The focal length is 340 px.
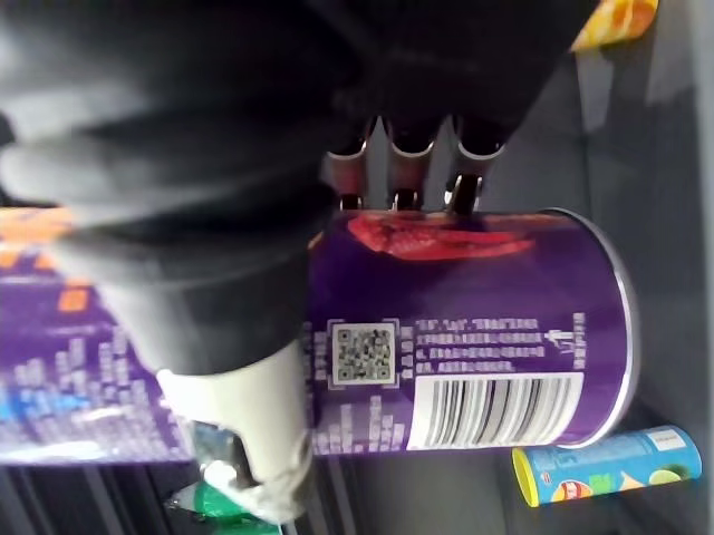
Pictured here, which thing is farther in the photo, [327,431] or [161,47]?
[327,431]

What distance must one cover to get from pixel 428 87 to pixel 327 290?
0.05m

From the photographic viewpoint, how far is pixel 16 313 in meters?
0.08

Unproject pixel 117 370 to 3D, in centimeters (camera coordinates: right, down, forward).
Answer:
(-5.7, 2.3, 8.3)

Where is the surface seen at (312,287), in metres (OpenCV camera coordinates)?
(-0.009, 0.002, 0.092)

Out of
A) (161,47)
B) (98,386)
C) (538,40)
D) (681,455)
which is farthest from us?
(681,455)

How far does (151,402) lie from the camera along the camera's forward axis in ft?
0.28

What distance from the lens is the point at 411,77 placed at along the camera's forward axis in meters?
0.06

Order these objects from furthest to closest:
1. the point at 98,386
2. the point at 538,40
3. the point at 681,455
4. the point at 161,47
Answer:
1. the point at 681,455
2. the point at 98,386
3. the point at 538,40
4. the point at 161,47

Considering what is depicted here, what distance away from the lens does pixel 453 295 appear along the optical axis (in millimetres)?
94

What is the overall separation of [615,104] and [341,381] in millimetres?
491

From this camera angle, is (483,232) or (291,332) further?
(483,232)

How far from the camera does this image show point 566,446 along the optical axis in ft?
0.36

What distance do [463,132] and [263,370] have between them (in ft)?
0.29

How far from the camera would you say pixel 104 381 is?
83 millimetres

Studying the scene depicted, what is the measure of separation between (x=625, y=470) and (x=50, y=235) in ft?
1.62

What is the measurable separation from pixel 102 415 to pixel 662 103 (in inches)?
19.85

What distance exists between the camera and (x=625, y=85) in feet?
1.23

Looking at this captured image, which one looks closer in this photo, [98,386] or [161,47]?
[161,47]

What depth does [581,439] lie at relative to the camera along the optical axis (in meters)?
0.10

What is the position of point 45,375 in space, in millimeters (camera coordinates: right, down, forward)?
(-73, 23, 81)

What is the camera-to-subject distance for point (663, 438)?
35.4 centimetres

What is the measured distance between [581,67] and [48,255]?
0.57 m
